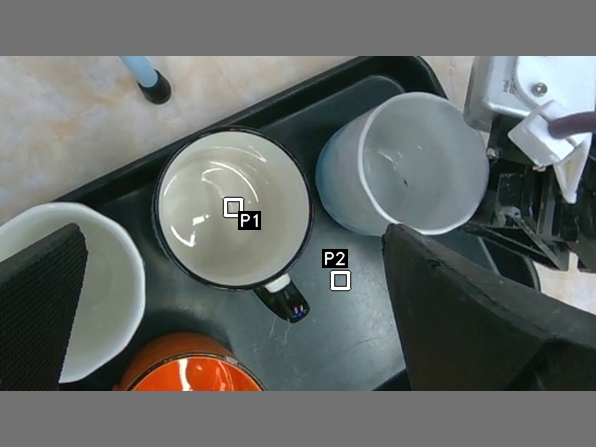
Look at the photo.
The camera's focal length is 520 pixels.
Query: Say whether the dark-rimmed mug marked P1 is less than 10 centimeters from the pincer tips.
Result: no
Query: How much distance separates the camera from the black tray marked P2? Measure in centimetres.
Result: 38.5 centimeters
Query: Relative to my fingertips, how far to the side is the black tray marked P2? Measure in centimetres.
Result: 8.0 centimeters to the right
